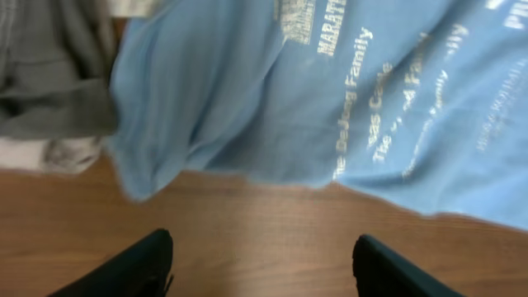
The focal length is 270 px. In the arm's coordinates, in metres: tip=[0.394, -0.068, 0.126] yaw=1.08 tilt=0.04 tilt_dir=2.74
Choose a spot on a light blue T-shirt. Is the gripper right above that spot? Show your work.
Light blue T-shirt: at (360, 93)
Going straight down, the gripper lands at: (264, 123)
Error right in the picture: about 0.074 m
Error up in the picture: about 0.025 m
Picture right, in the arm's axes = (cos(yaw), sin(yaw)) = (cos(1.08), sin(1.08)) = (0.471, 0.882)
Picture up, in the arm's axes = (-sin(yaw), cos(yaw)) = (-0.882, 0.471)
Move = error right * picture right + error up * picture up = 0.074 * (0.471, 0.882) + 0.025 * (-0.882, 0.471) = (0.013, 0.077) m
New position = tip + move = (0.394, -0.068) + (0.013, 0.077) = (0.407, 0.009) m
Length of the move = sqrt(0.013^2 + 0.077^2) = 0.078 m
Lined up (within 0.02 m)? 0.078 >= 0.02, so no
